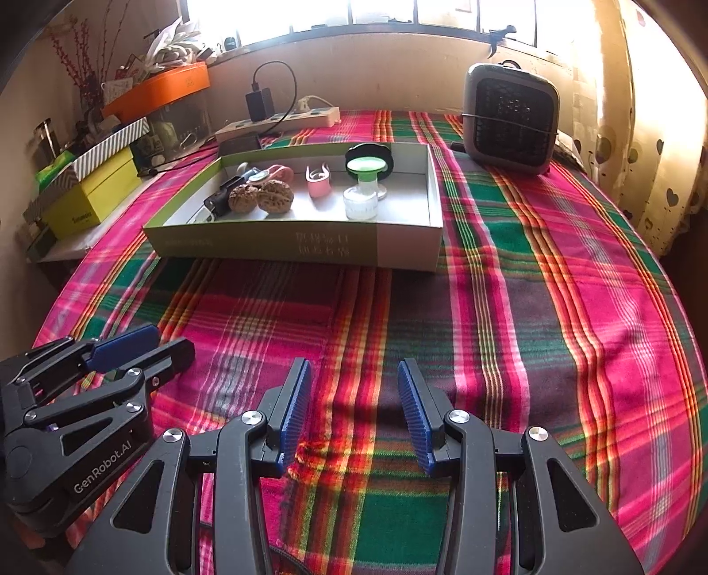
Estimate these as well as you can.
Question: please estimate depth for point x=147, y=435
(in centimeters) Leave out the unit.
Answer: 7.0

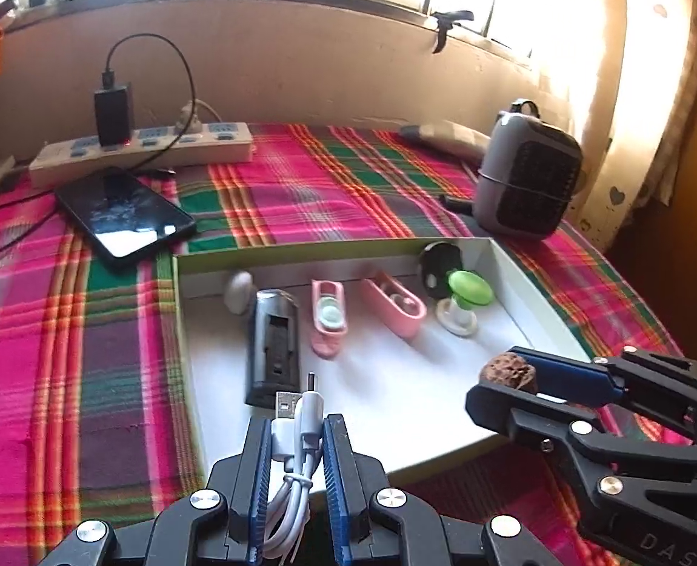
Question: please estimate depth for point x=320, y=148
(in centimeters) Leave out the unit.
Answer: 46.4

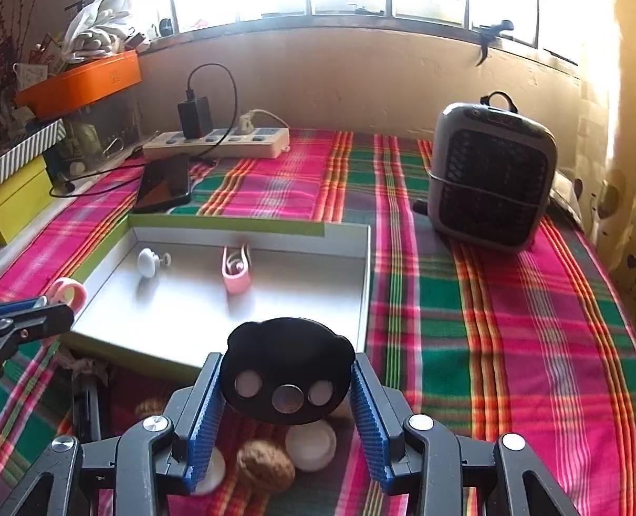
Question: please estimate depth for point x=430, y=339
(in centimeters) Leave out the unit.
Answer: 21.8

